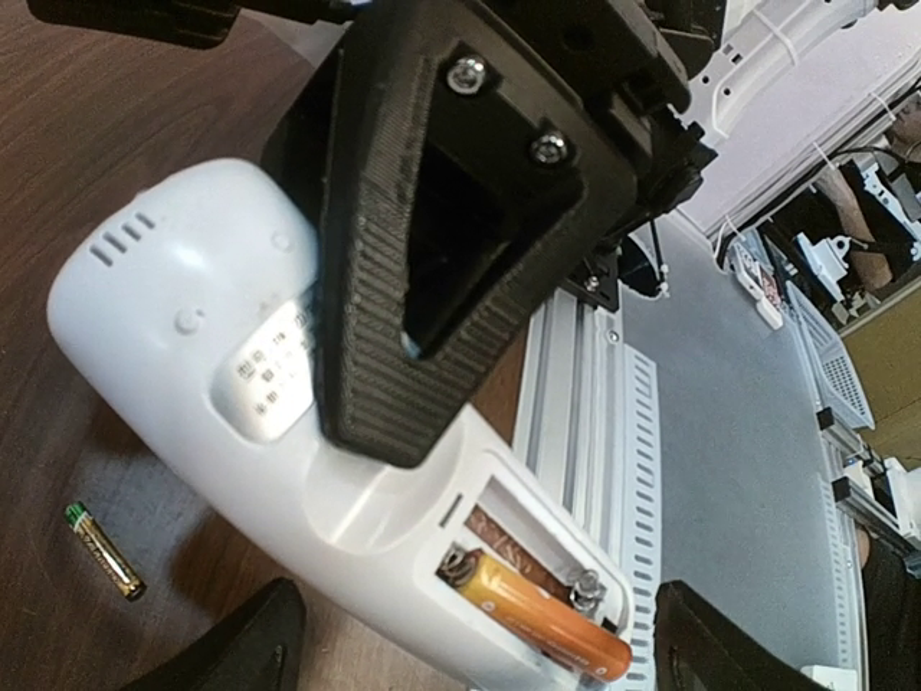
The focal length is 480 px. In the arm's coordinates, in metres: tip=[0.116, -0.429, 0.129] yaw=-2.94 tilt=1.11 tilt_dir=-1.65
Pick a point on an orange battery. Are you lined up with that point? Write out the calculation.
Orange battery: pixel (500, 590)
Going straight down, the gripper lands at: (478, 611)
Gap right in the picture ≈ -0.006 m, after correcting for the viewing angle (in raw pixels, the point is right of the landing spot)
Gap up in the picture ≈ 0.002 m
Picture right, in the arm's axes = (cos(yaw), sin(yaw)) = (cos(-2.94), sin(-2.94)) = (-0.980, -0.200)
Picture up, in the arm's axes = (-sin(yaw), cos(yaw)) = (0.200, -0.980)
Move = gap right * picture right + gap up * picture up = -0.006 * (-0.980, -0.200) + 0.002 * (0.200, -0.980) = (0.006, -0.001) m
Target = tip + move = (0.116, -0.429) + (0.006, -0.001) = (0.122, -0.430) m
Distance to move = sqrt(0.006^2 + (-0.001)^2) = 0.006 m
Lined up (within 0.02 m)? 0.006 < 0.02, so yes
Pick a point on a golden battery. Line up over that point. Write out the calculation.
Golden battery: pixel (97, 543)
Going straight down, the gripper lands at: (478, 611)
Gap right in the picture ≈ -0.104 m
Gap up in the picture ≈ 0.011 m
Picture right, in the arm's axes = (cos(yaw), sin(yaw)) = (cos(-2.94), sin(-2.94)) = (-0.980, -0.200)
Picture up, in the arm's axes = (-sin(yaw), cos(yaw)) = (0.200, -0.980)
Move = gap right * picture right + gap up * picture up = -0.104 * (-0.980, -0.200) + 0.011 * (0.200, -0.980) = (0.104, 0.010) m
Target = tip + move = (0.116, -0.429) + (0.104, 0.010) = (0.220, -0.419) m
Distance to move = sqrt(0.104^2 + 0.010^2) = 0.104 m
Lined up already (within 0.02 m)? 0.104 >= 0.02, so no
